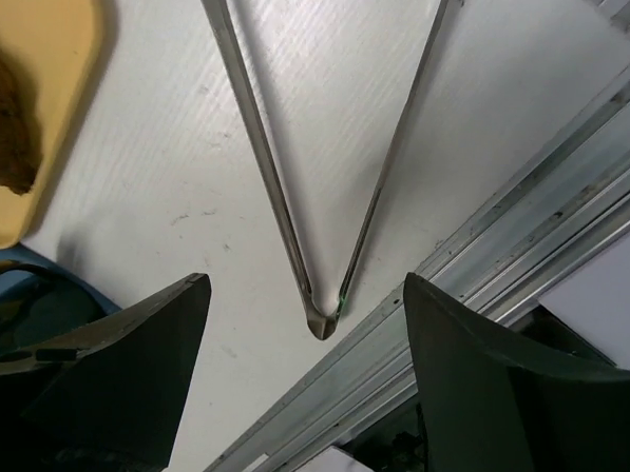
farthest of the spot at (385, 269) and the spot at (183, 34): the spot at (385, 269)
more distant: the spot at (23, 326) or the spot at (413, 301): the spot at (23, 326)
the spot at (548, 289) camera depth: 24.9 centimetres
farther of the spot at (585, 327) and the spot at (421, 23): the spot at (585, 327)
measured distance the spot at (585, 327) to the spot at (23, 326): 36.4 centimetres
